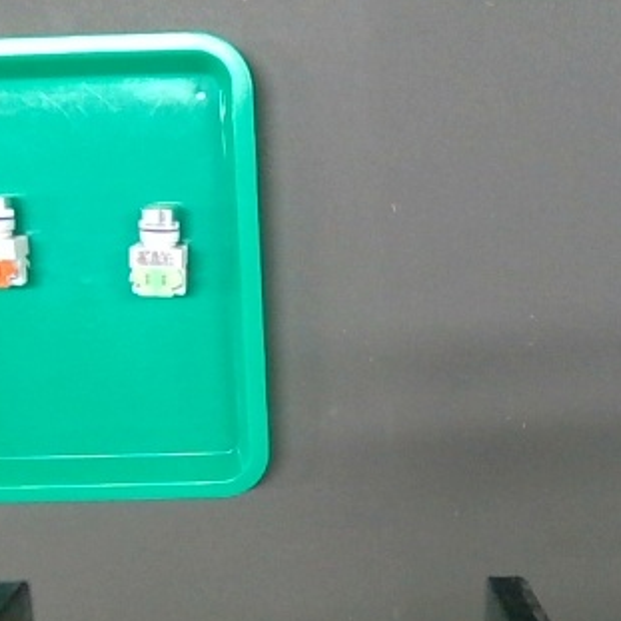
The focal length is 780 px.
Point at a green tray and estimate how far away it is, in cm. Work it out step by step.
Position in the image: (62, 388)
Edges: (54, 39), (75, 500)
Span in the image = √((75 − 54)² + (500 − 39)²) = 461 px
Real span ≈ 33.0 cm
Distance = focal length × real span ÷ span in the image = 780 × 33.0 ÷ 461 = 55.8 cm
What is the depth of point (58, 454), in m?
0.605
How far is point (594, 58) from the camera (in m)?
0.535
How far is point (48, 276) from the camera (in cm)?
57.2
